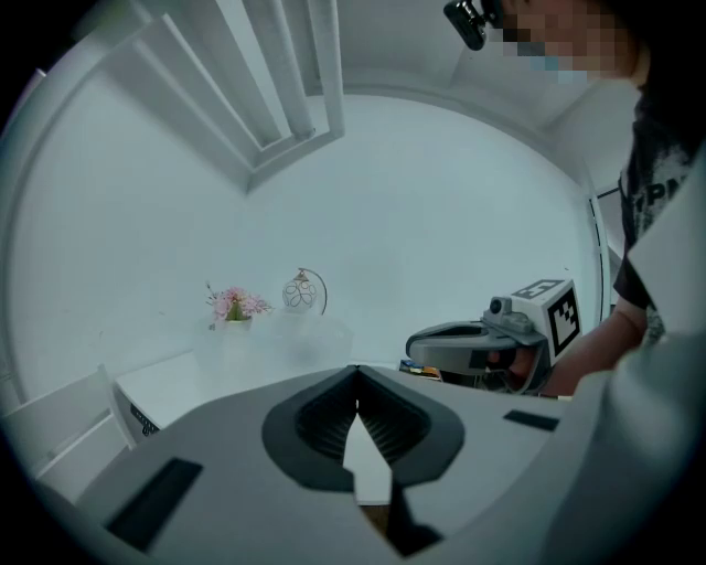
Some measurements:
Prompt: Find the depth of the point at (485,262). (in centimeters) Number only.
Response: 75

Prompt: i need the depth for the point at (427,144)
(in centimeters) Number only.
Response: 78

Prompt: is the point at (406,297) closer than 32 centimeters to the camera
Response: No

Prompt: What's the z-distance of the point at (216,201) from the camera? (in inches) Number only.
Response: 24

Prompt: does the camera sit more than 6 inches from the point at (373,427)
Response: No

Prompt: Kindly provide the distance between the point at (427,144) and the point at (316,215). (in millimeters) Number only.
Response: 810

